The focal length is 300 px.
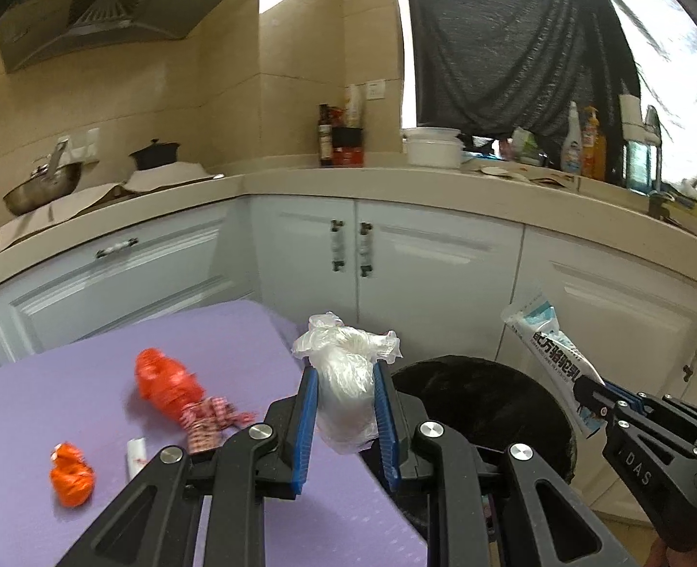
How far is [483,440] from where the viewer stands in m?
0.37

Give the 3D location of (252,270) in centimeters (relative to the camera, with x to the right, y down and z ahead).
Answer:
(-30.6, -4.3, 91.8)

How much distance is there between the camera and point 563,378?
0.16 m

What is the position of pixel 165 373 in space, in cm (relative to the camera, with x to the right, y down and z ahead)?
(-15.3, 7.3, 20.7)

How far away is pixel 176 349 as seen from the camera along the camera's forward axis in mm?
313

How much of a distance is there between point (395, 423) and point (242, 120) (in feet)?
3.64

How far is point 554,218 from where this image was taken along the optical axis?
354 millimetres

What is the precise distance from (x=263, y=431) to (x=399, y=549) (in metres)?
0.14

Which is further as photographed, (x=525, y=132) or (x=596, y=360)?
(x=525, y=132)

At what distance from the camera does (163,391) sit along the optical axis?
7.61 inches

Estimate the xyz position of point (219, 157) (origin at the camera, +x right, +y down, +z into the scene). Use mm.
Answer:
(-520, -521, 1054)

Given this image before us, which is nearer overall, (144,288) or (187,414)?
(187,414)

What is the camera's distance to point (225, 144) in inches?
39.52

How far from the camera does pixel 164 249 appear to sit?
666mm

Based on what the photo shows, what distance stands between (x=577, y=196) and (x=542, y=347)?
284mm

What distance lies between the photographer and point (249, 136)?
0.91 meters

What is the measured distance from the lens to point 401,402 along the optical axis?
0.296 feet

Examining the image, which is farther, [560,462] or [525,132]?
[525,132]

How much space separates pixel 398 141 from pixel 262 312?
36.92 inches

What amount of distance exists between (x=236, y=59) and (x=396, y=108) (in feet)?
2.11

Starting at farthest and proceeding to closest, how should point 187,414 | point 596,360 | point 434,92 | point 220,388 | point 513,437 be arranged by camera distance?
point 434,92, point 596,360, point 513,437, point 220,388, point 187,414

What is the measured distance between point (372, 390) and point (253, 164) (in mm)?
993

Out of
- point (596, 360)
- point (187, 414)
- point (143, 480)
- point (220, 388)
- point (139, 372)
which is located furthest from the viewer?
point (596, 360)
